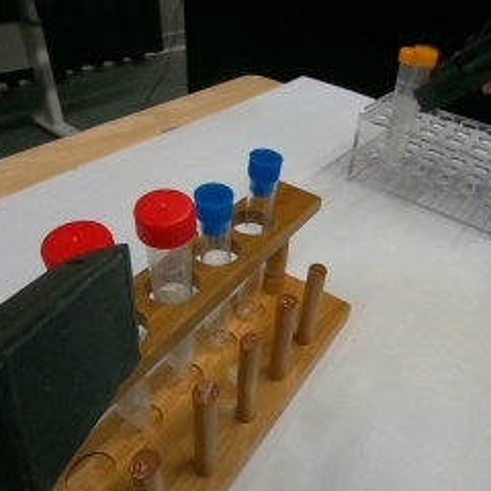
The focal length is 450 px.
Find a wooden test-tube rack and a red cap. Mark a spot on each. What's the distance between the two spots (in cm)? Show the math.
Wooden test-tube rack: at (99, 465), depth ≈ 19.4 cm
Red cap: at (166, 217), depth ≈ 15.0 cm
Difference across the image ≈ 11.5 cm
Depth difference = 19.4 − 15.0 = 4.4 cm
Total distance = √(difference across the image² + depth difference²) = √(11.5² + 4.4²) = 12.3 cm
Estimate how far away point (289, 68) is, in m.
1.390
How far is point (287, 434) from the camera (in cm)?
23.3
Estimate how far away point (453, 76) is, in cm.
36.5
